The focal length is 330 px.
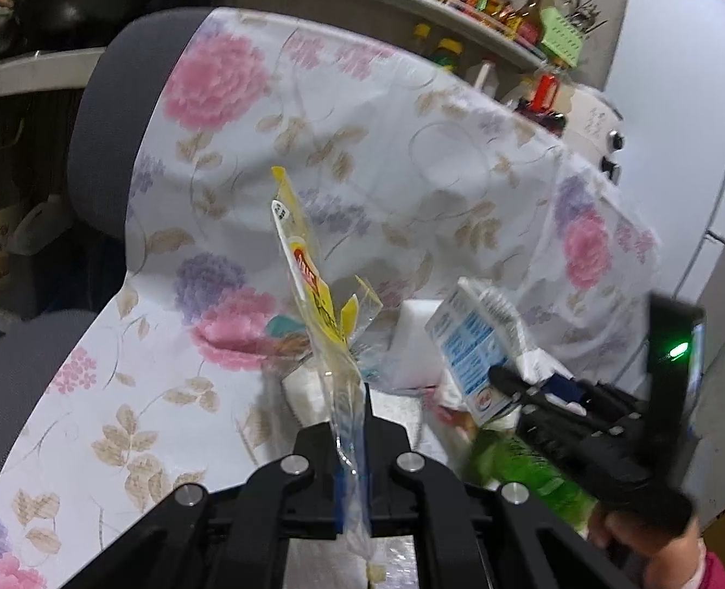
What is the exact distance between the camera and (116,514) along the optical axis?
13.7 centimetres

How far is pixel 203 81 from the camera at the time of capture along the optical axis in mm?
250

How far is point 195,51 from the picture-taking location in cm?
24.0

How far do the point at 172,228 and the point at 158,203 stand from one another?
0.098ft

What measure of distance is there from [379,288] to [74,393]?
0.309 m

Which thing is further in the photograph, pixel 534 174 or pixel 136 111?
pixel 534 174

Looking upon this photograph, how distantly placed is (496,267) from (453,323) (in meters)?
0.129

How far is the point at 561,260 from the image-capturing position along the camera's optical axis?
38.3cm

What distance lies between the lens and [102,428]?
0.186 metres

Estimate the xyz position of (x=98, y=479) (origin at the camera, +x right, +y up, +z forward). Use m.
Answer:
(-0.183, -0.125, 0.151)

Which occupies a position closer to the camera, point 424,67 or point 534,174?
point 424,67

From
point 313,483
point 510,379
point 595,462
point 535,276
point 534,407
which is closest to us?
point 313,483

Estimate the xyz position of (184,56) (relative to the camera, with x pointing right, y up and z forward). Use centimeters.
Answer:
(-17.4, 24.6, 23.8)

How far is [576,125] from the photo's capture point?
56.7 cm

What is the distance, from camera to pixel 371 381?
37.4 cm

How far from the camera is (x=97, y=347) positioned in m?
0.243

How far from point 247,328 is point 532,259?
33.9 centimetres

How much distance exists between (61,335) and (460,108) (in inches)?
18.34

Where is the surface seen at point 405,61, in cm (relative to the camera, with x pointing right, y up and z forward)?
(4.6, 24.1, 28.3)

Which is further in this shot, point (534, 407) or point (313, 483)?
point (534, 407)

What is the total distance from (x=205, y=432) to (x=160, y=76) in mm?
341

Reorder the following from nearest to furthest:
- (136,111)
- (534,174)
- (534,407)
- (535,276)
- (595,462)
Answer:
(595,462), (534,407), (136,111), (534,174), (535,276)

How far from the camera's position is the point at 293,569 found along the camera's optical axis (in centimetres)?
15.4
